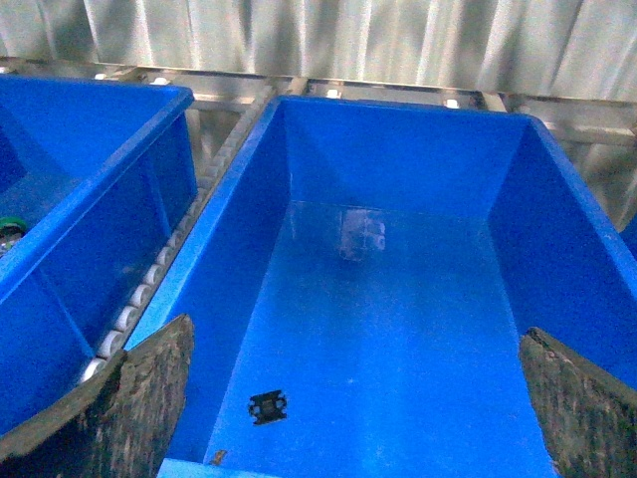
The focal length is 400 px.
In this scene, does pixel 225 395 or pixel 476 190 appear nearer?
pixel 225 395

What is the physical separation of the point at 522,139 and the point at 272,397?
1.583 ft

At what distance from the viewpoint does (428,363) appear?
434 mm

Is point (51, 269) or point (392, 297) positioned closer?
point (51, 269)

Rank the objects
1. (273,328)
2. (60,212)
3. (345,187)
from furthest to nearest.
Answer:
(345,187) → (273,328) → (60,212)

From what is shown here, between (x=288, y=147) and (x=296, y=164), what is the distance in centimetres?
2.9

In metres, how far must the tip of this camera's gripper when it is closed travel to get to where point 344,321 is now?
0.38

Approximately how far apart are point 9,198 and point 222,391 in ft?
1.70

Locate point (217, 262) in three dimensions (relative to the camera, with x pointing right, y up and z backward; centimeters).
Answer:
(-9.2, -1.6, -36.1)

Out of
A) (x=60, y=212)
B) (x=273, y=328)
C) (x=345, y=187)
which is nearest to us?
(x=60, y=212)

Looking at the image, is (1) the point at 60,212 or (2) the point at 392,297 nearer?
(1) the point at 60,212

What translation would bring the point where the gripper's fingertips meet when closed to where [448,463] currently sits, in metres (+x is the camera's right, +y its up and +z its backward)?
(0.108, -0.176, -0.253)

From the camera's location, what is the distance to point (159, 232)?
1.757ft

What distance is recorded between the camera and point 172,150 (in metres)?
0.55

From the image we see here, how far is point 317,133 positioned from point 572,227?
14.23 inches

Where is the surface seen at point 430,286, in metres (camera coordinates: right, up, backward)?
(0.149, -0.055, -0.528)

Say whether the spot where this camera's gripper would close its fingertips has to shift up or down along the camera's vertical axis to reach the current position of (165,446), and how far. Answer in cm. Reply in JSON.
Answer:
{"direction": "down", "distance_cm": 2.4}

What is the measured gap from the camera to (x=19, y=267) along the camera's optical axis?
0.29 meters

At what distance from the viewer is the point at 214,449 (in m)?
0.36

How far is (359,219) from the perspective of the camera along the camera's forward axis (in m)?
0.64

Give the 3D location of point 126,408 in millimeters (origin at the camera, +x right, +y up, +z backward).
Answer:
(-37, -31, -75)

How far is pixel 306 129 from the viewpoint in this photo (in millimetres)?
599

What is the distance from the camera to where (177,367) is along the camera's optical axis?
0.10 meters

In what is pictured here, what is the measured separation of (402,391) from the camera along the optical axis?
0.41 meters

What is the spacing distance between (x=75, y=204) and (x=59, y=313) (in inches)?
3.98

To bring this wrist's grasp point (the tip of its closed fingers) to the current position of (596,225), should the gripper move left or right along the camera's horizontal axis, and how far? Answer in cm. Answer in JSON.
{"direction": "right", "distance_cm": 24.7}
